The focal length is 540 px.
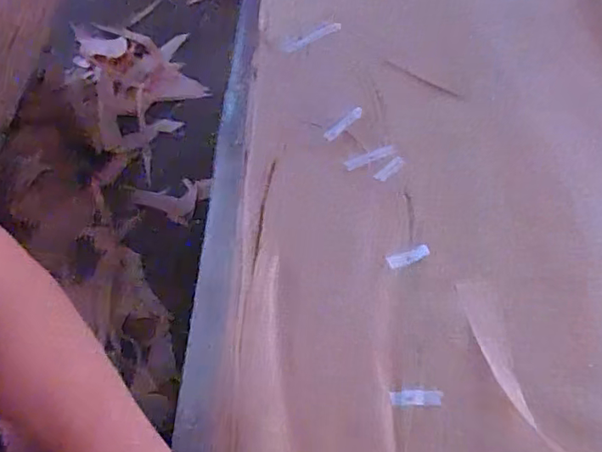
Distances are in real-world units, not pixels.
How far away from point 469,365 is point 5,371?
388 mm

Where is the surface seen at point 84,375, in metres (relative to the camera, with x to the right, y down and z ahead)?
(-0.145, 0.100, 0.355)

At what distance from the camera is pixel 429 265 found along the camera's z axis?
1.833 ft

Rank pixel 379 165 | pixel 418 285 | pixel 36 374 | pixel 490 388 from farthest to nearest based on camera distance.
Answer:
pixel 379 165 → pixel 418 285 → pixel 490 388 → pixel 36 374

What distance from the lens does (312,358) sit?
53.3cm

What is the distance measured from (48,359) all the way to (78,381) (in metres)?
0.03

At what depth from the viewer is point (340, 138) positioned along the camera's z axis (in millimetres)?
659

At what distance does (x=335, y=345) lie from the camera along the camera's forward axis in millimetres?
535

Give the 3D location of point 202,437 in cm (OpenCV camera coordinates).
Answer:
(-9.2, 19.8, 49.9)

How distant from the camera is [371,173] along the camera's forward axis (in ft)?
2.04

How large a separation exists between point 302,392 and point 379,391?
7.4 centimetres

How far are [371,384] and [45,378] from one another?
298 millimetres

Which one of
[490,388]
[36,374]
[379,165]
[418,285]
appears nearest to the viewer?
[36,374]

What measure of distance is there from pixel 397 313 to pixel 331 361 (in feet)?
0.27

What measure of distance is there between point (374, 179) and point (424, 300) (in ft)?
0.51

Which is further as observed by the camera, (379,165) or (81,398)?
(379,165)

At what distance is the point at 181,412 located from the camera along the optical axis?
51.0cm

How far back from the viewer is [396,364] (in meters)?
0.52

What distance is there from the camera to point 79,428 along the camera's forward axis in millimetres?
344

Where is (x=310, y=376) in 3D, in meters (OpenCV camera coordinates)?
(0.009, 0.148, 0.528)

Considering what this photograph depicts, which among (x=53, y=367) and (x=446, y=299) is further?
(x=446, y=299)

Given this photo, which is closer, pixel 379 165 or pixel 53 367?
pixel 53 367

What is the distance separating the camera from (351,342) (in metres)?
0.53
